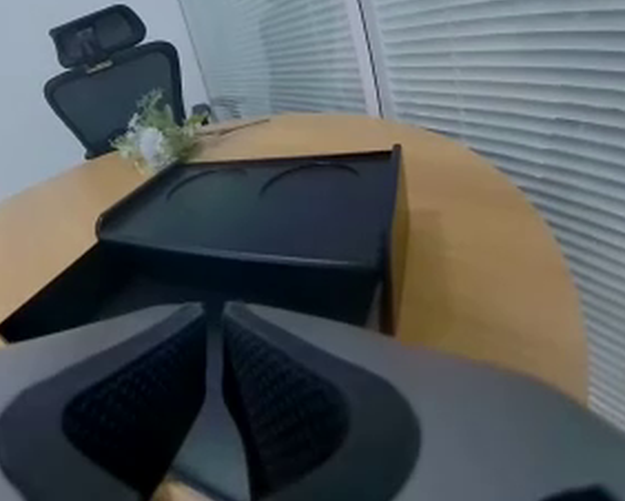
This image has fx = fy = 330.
Determine the additional camera distance of the surface at (96, 154) over the box at (273, 211). (in cm) Leave out the unit.
86.3
Determine the additional camera distance of the surface at (193, 85) over the surface at (473, 251). (in cm) Leave out the unit.
117.2
Determine the additional camera distance of the surface at (16, 58) over the surface at (439, 98). (in cm) Leave out the unit.
44.0
Tell me if the surface at (213, 174) is nearer to the camera than 20cm. Answer yes or no.
No
how far away is the surface at (291, 162) from the camera in this shot
(in cm) Leave out the unit.
30.5
